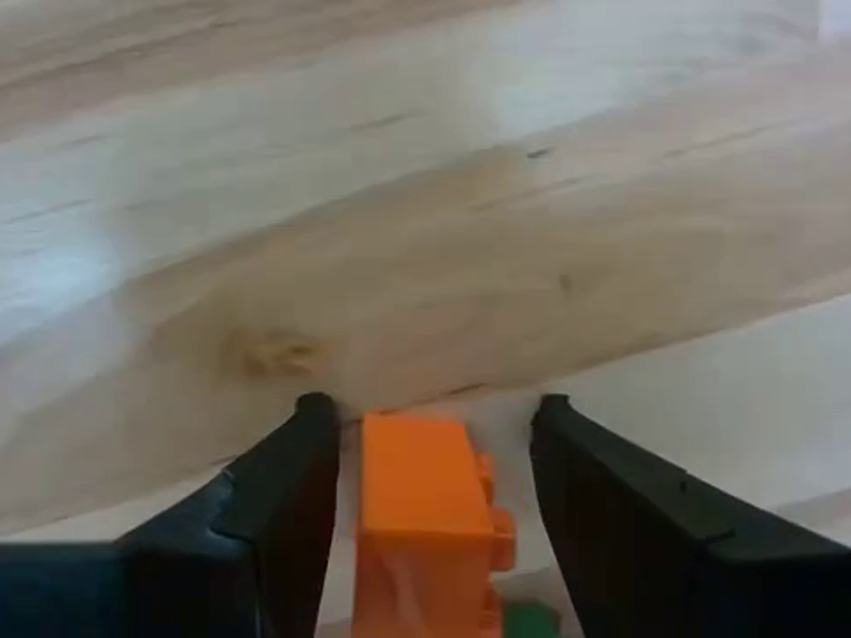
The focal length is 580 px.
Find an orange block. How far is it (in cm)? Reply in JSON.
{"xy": [437, 537], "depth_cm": 7.8}
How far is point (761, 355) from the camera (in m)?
0.104
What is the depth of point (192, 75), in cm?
8.5
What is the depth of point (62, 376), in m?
0.103
